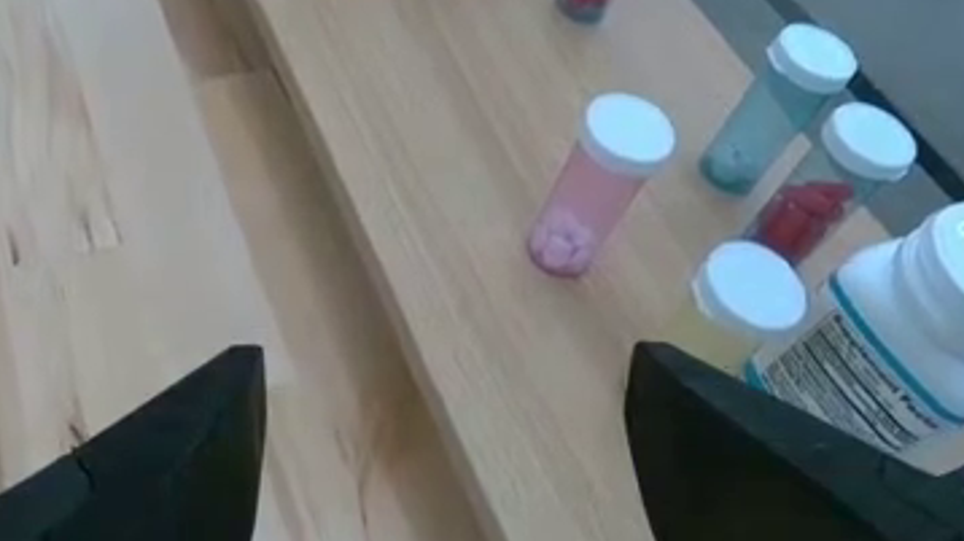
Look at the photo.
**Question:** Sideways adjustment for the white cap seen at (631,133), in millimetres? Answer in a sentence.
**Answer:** Measured sideways from the fingers, the position of the white cap seen at (631,133) is 63mm to the right.

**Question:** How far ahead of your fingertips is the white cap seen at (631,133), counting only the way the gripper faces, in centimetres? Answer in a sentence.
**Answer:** Along where the gripper points, the separation between its tips and the white cap seen at (631,133) is 14.5cm.

